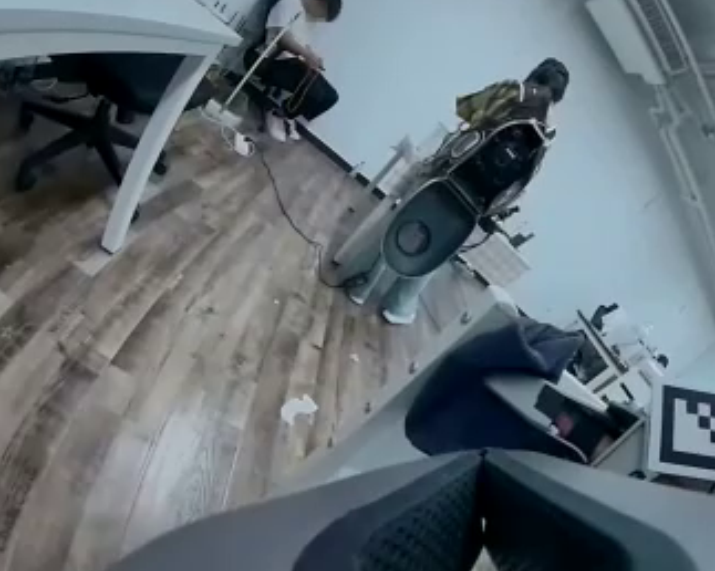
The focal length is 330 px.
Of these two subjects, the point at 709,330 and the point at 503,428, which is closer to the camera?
the point at 503,428

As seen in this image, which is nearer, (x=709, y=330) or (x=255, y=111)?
(x=255, y=111)

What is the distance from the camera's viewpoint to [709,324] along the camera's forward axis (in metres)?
3.793

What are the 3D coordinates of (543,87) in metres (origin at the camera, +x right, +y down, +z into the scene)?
(0.760, -0.914, 1.208)

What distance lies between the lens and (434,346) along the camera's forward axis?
26.4cm

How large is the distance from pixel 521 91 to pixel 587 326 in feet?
6.866

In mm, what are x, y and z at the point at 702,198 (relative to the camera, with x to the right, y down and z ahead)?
(3873, -1124, 2449)

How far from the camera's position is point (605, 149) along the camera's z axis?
279.9 centimetres

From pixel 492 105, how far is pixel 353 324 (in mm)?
1183

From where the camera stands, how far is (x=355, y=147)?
3155 millimetres

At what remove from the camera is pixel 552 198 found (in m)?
3.163

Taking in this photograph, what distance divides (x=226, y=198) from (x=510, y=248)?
1.540 metres

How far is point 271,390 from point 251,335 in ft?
0.711

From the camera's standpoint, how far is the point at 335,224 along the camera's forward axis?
2289mm

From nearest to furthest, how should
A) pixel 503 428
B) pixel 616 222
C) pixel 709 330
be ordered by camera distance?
pixel 503 428
pixel 616 222
pixel 709 330

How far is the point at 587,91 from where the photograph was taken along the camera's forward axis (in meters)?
2.555

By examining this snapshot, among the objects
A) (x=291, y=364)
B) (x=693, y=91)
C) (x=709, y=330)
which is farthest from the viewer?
(x=709, y=330)

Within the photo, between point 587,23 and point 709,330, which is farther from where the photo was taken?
point 709,330

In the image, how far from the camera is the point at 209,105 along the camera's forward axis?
2.152m

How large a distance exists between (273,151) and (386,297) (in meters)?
1.406

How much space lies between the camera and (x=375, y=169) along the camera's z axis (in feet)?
10.664

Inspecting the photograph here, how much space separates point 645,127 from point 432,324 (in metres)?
3.328

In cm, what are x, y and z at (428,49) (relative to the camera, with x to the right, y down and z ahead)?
(49.2, -212.3, 264.2)
